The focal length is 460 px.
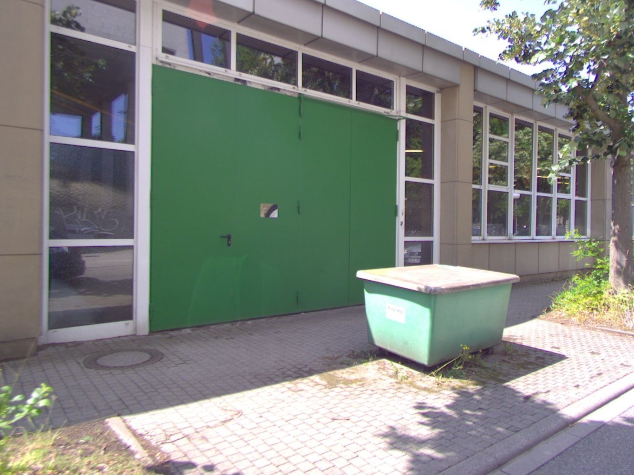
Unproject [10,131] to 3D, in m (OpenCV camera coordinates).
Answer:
(-3.04, -1.01, 4.71)

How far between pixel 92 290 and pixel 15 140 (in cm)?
572

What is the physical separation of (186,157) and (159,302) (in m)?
1.89

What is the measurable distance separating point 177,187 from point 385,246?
4.04 meters

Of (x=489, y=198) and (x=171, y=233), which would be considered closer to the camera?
(x=171, y=233)

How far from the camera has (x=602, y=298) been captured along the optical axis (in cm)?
730

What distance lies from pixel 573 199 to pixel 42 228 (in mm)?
13507

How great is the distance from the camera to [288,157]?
7.27 m

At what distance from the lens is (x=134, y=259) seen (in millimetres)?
5907

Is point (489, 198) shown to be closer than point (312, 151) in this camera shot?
No

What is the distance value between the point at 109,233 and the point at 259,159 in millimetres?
2370

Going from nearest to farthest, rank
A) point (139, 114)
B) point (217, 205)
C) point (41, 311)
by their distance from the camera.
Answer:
1. point (41, 311)
2. point (139, 114)
3. point (217, 205)

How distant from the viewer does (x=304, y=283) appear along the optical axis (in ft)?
24.7

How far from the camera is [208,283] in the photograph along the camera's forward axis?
21.5 feet

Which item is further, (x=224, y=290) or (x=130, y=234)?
(x=224, y=290)

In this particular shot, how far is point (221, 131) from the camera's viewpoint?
6.59 metres

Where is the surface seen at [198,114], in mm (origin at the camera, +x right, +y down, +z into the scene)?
(-1631, -1638, 6410)

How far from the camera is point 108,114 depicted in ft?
24.4

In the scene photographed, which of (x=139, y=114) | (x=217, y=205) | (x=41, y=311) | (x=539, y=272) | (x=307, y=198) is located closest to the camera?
(x=41, y=311)

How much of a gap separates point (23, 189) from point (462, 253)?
7.54 meters

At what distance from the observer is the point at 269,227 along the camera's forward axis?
7142 mm

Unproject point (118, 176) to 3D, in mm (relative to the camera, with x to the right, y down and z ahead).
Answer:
(-2468, -739, 5839)

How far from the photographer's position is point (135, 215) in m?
5.89
